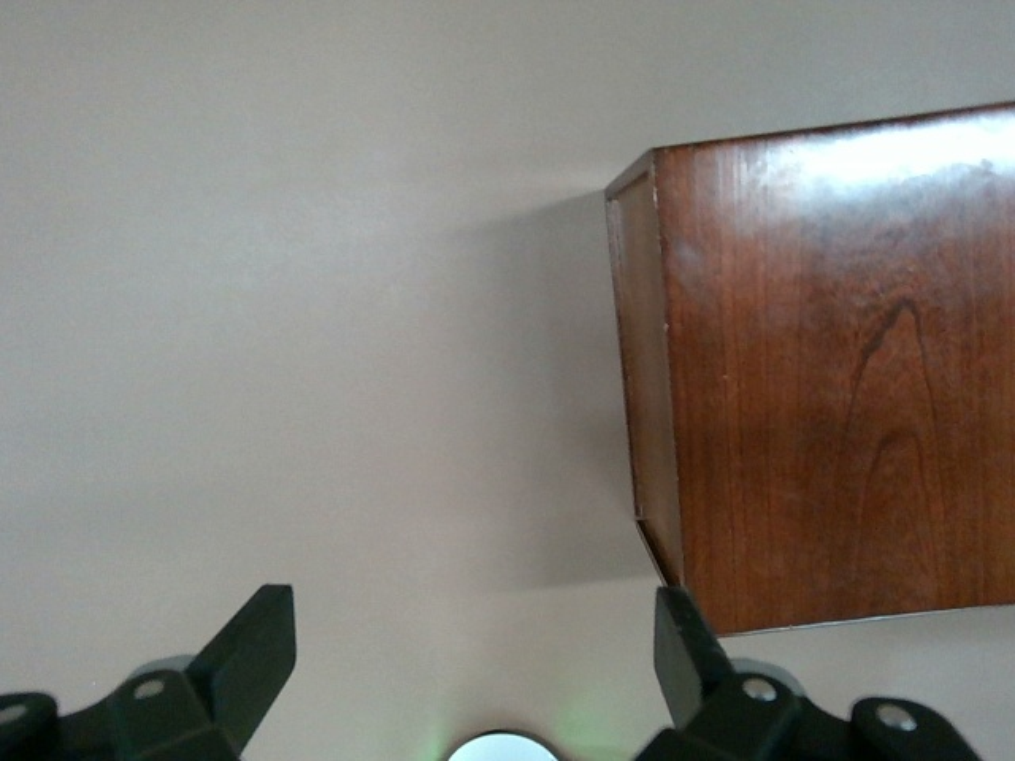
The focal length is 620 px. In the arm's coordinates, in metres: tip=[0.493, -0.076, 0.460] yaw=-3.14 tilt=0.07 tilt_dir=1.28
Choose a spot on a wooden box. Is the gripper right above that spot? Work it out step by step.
Wooden box: pixel (815, 281)
Where the gripper would land: (511, 377)
Offset right in the picture ≈ 0.204 m
Offset up in the picture ≈ 0.090 m
Picture right, in the arm's axes = (cos(yaw), sin(yaw)) = (cos(-3.14), sin(-3.14)) = (-1.000, -0.002)
Picture up, in the arm's axes = (-sin(yaw), cos(yaw)) = (0.002, -1.000)
Move = offset right × picture right + offset up × picture up = 0.204 × (-1.000, -0.002) + 0.090 × (0.002, -1.000) = (-0.204, -0.090) m
Goal = tip + move = (0.493, -0.076) + (-0.204, -0.090) = (0.289, -0.166) m
Length of the move = √((-0.204)² + (-0.090)²) = 0.223 m
Lined up (within 0.02 m)? 0.223 ≥ 0.02, so no
